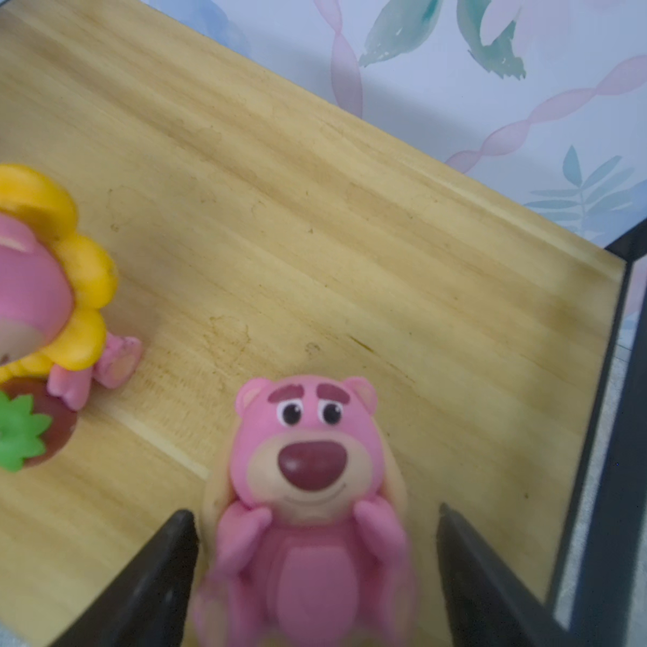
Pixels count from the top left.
how far should the hand go to the side and up or down to be in front of the glossy moulded pink bear located at [307, 448]
Report lengths in centimeters.

left by 0.1cm and up by 2.7cm

